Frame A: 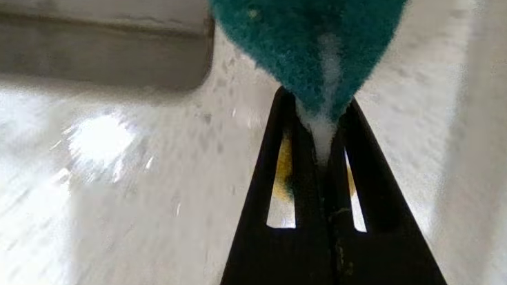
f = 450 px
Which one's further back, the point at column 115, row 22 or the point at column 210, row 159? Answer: The point at column 115, row 22, it's more distant.
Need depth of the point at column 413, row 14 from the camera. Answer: Roughly 18.3 centimetres.
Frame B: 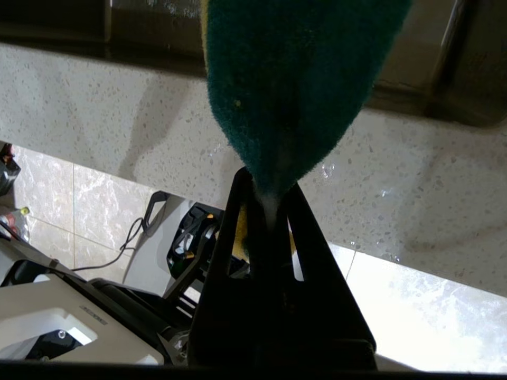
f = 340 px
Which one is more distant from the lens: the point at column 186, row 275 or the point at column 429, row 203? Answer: The point at column 186, row 275 is deeper.
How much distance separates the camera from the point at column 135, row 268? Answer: I'd say 114.2 centimetres.
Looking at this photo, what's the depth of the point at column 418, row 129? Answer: That's 22.5 centimetres.
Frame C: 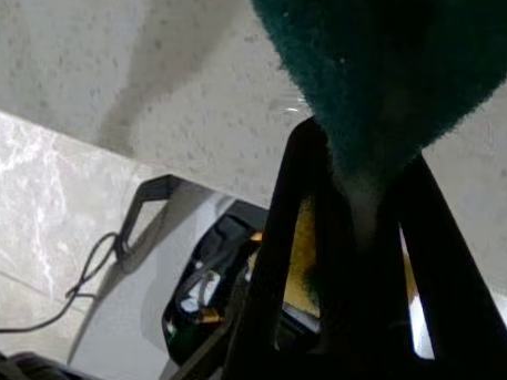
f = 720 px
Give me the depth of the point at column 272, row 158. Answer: About 28.7 centimetres from the camera.
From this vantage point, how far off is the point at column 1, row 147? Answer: The camera is 148.7 centimetres from the point at column 1, row 147.
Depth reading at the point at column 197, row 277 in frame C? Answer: Looks like 108.9 centimetres.
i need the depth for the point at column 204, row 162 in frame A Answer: The camera is 18.2 centimetres from the point at column 204, row 162 in frame A.
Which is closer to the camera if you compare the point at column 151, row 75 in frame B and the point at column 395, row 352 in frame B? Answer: Should be the point at column 151, row 75 in frame B.
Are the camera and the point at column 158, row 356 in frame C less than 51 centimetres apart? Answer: no
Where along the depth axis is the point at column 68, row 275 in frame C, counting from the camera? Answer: It's about 146.3 centimetres away.
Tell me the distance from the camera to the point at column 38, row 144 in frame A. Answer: The camera is 18.2 centimetres from the point at column 38, row 144 in frame A.
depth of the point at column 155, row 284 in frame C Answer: Close to 111.8 centimetres.
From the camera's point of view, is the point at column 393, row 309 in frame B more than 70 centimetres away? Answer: yes
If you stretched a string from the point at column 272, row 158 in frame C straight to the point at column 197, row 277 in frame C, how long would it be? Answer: About 82.0 centimetres, straight-line.
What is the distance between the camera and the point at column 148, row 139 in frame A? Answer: Approximately 18.0 centimetres.
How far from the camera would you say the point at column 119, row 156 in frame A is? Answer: Its depth is about 18.2 centimetres.
